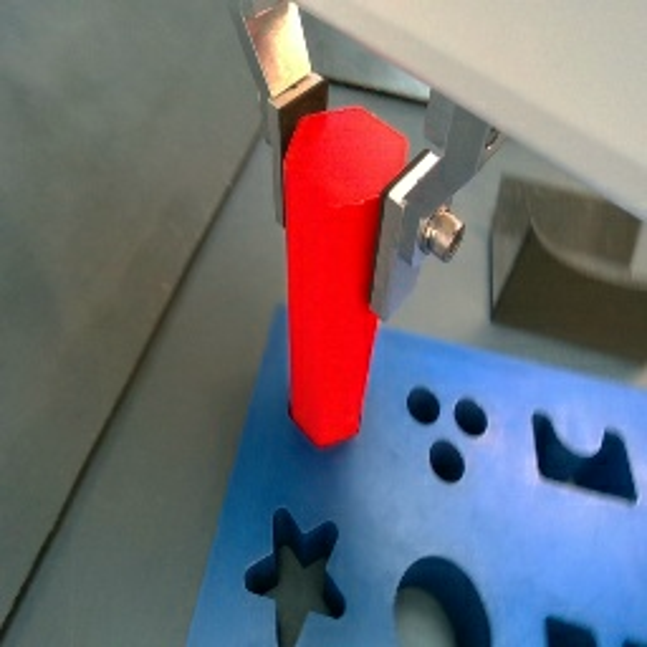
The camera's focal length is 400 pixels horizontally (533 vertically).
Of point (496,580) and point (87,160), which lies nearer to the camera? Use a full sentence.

In the comparison between point (496,580) and point (87,160), the closer to the camera is point (496,580).

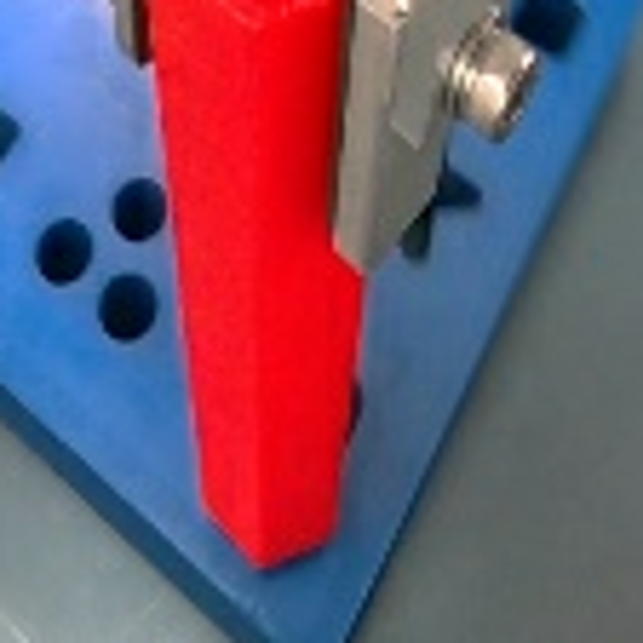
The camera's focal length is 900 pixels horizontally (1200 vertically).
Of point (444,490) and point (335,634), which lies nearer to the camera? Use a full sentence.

In the comparison between point (444,490) and point (335,634), the closer to the camera is point (335,634).

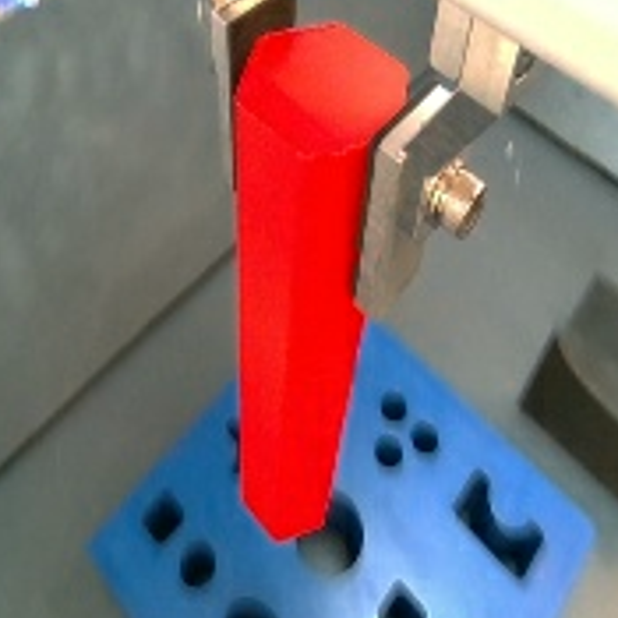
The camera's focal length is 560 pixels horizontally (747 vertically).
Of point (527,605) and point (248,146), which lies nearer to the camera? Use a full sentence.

In the comparison between point (527,605) and point (248,146), the closer to the camera is point (248,146).

